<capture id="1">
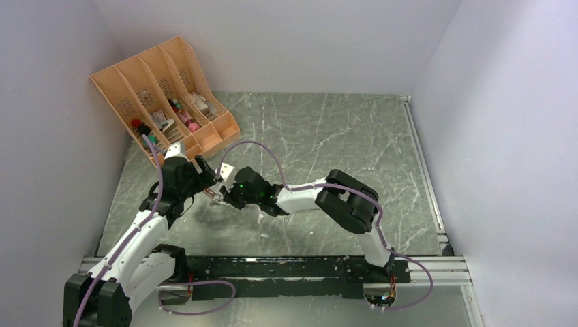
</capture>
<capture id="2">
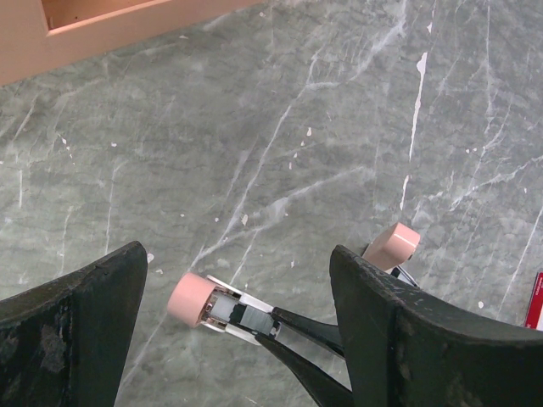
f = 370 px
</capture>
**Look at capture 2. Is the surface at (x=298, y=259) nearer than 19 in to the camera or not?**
yep

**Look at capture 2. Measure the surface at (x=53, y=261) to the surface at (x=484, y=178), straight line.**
About 14.5 in apart.

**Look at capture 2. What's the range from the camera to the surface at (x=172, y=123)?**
It's about 9.1 in away.

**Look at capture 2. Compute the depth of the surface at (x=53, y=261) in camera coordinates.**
I'd say 7.8 in.

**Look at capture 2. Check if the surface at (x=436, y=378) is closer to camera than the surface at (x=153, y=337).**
yep

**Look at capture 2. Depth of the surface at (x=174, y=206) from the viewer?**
9.0 in or so.

